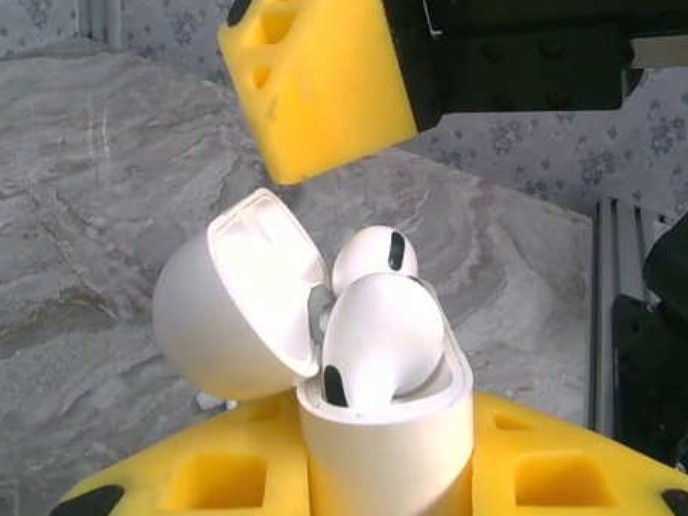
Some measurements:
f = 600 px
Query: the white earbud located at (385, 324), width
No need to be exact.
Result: Around 14 mm.
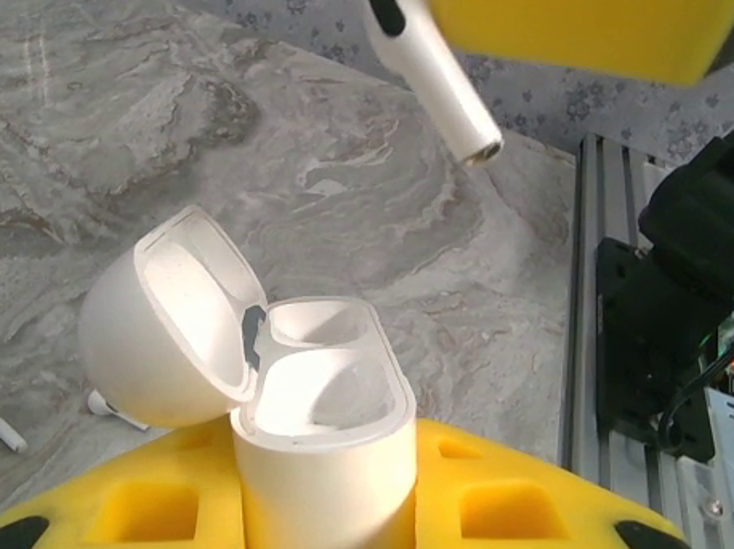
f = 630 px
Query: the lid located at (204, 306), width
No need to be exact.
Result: Around 20 mm.
